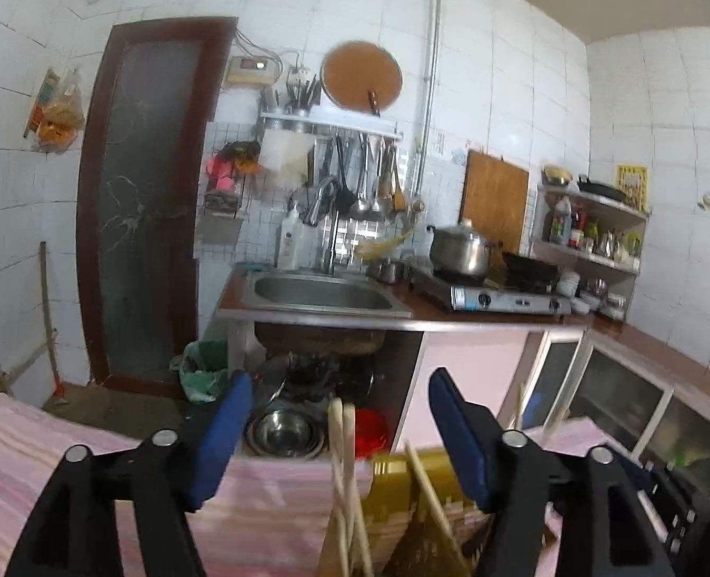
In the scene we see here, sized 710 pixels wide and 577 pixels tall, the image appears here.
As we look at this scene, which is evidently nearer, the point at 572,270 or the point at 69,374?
the point at 69,374

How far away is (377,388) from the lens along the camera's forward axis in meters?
1.241

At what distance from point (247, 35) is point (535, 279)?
5.378ft

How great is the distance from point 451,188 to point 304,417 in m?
1.219

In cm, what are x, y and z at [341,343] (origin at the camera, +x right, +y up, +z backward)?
(-4.0, -17.0, -99.8)

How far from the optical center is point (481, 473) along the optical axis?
0.249 feet

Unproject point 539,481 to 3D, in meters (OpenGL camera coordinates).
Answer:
(0.050, -0.051, -0.066)

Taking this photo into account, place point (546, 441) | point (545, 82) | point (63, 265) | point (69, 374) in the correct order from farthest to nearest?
point (545, 82) > point (69, 374) > point (63, 265) > point (546, 441)

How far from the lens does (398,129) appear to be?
133.2 centimetres

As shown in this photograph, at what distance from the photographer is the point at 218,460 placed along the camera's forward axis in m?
0.085

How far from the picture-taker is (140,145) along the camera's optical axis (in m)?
1.081

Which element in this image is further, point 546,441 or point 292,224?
point 292,224

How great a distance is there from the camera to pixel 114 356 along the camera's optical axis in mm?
1306

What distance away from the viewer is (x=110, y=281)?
1.206 m

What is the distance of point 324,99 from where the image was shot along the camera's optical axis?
121.2cm

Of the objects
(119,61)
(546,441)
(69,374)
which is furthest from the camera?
(69,374)

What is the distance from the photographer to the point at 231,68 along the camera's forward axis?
1057 millimetres

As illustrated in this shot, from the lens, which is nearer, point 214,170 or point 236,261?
point 214,170

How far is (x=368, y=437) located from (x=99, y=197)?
153.5 cm

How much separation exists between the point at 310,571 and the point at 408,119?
154.8 cm

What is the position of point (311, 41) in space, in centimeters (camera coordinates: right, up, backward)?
(-17.5, 108.5, -111.9)

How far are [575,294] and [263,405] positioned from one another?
1834 millimetres

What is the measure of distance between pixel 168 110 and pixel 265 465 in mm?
1401
